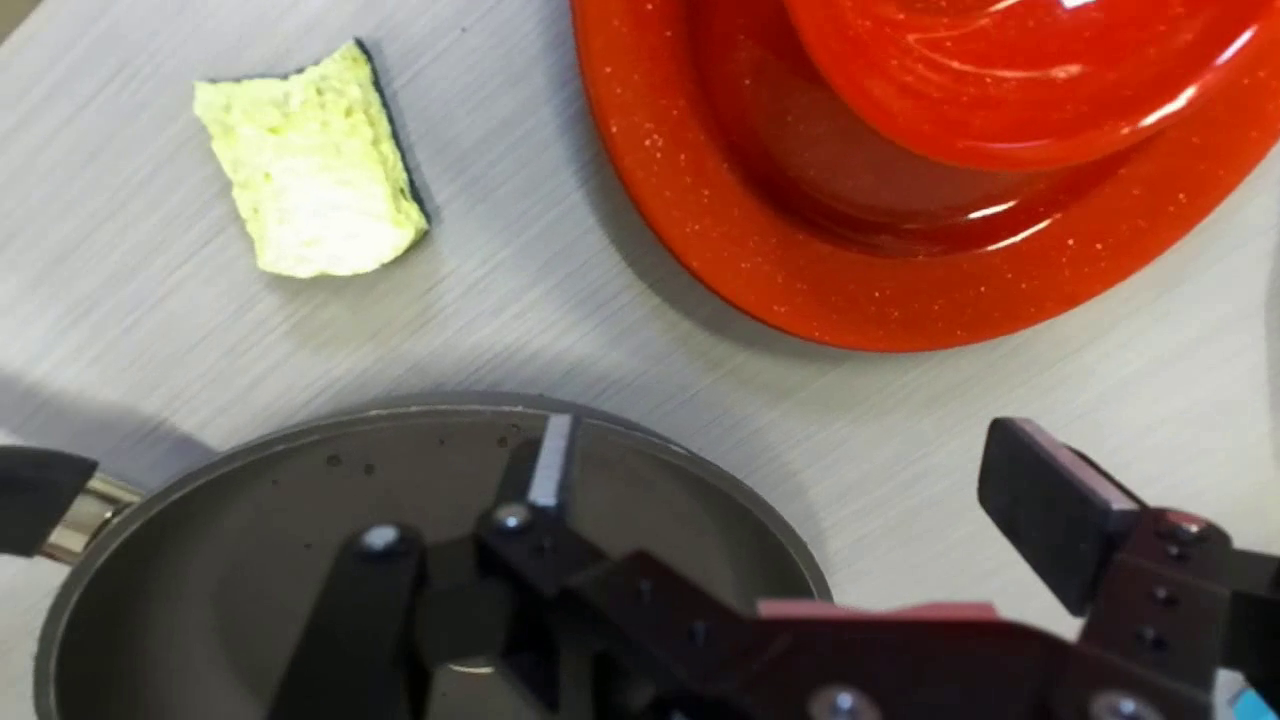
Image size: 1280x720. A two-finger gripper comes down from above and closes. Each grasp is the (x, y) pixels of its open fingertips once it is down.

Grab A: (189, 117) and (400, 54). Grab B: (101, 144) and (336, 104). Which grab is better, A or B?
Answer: A

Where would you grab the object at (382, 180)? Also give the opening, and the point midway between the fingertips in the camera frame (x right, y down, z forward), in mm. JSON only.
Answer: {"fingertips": [[212, 187], [434, 140]], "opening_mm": 74, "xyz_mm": [-104, -65, 244]}

